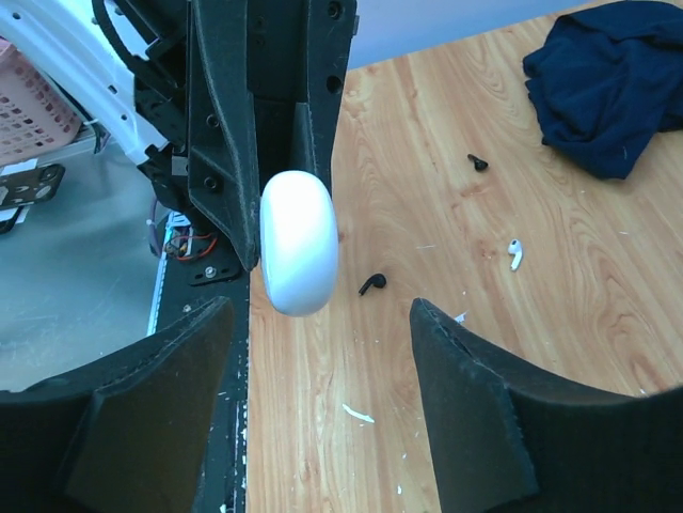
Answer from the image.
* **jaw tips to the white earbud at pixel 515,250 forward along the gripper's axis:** 0.20 m
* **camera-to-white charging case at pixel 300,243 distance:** 0.12 m
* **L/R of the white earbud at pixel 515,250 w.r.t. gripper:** right
